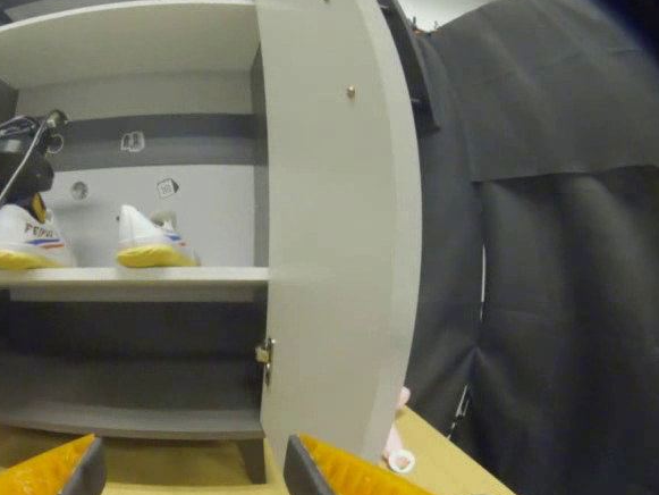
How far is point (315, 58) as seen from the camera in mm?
235

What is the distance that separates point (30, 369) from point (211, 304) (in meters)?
0.347

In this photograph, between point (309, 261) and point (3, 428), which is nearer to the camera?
point (309, 261)

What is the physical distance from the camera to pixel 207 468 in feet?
1.324

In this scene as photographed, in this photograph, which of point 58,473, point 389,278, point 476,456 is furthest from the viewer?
point 476,456

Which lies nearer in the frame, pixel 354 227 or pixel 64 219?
pixel 354 227

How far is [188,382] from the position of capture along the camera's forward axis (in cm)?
46.8

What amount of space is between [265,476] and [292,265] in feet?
1.107

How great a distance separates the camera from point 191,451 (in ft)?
1.442

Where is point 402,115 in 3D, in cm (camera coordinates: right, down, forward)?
(3.9, -6.9, 15.7)

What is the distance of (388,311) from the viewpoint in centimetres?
16.1

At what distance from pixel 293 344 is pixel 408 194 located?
0.190m

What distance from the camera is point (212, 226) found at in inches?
25.15

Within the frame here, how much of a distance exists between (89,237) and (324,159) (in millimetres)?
547

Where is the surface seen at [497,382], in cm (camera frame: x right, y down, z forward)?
(56.4, 41.7, 97.7)

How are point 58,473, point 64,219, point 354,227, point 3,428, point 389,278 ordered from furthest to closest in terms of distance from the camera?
point 64,219 → point 3,428 → point 354,227 → point 389,278 → point 58,473

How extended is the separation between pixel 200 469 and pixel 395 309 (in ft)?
1.453

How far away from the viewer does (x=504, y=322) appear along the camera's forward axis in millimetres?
991

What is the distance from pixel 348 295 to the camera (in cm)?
20.4

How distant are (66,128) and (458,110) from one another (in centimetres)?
112.7

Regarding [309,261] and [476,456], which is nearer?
[309,261]

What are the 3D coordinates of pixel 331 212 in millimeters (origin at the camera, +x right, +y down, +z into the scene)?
(2, -24, 230)

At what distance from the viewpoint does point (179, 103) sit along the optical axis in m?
0.620
